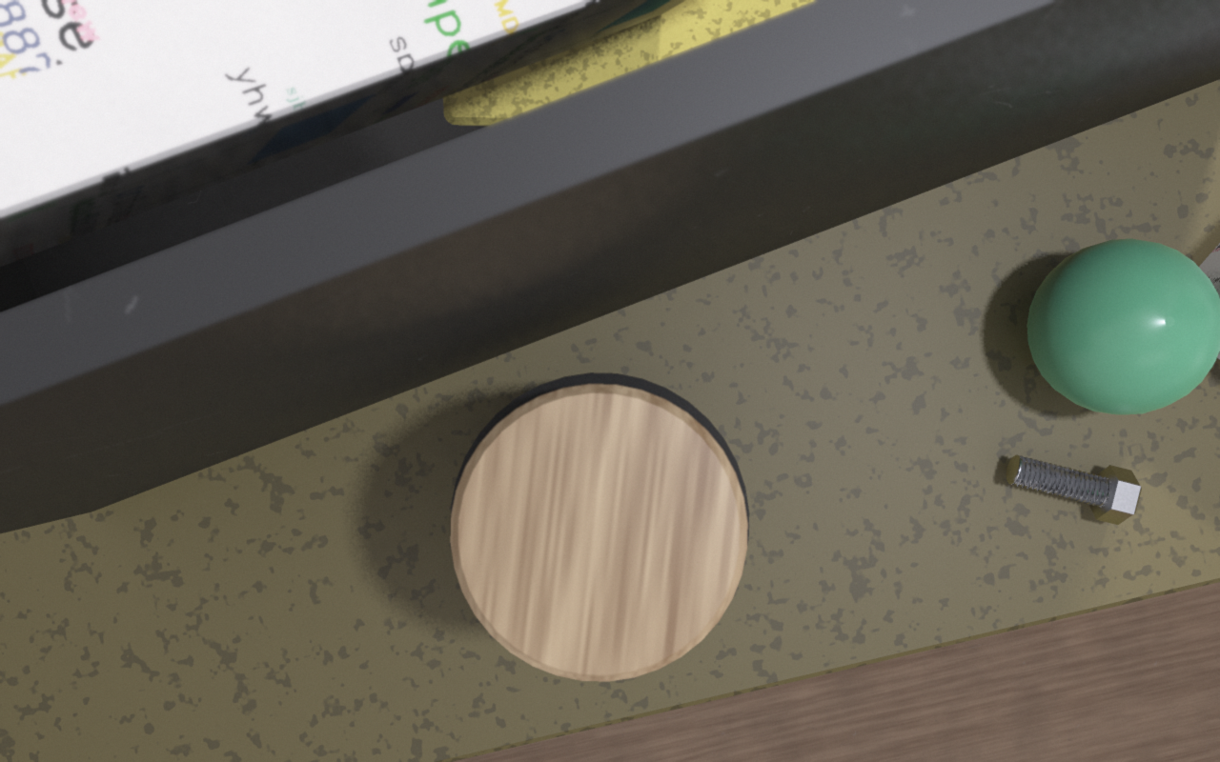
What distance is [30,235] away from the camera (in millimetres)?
160

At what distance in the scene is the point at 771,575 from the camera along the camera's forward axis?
33.6 cm

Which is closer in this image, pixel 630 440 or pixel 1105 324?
pixel 630 440

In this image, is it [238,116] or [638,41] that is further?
[638,41]

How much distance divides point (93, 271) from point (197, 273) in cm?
24.9

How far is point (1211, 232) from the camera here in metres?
0.337

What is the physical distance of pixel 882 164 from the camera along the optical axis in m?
0.211

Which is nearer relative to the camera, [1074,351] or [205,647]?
[1074,351]

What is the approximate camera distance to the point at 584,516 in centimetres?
22.5

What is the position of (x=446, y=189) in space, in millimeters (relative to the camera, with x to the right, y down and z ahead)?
(-18, -22, 116)

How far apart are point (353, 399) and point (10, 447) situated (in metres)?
0.143

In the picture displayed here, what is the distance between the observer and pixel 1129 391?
0.293m

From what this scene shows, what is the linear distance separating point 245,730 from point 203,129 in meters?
0.251

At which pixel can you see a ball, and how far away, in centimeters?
(1125,327), 28.6 centimeters

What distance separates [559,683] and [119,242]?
202mm

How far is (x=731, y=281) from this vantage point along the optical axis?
0.336 meters

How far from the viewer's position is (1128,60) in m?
0.196

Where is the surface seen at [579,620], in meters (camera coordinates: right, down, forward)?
(-0.007, 0.052, 0.225)
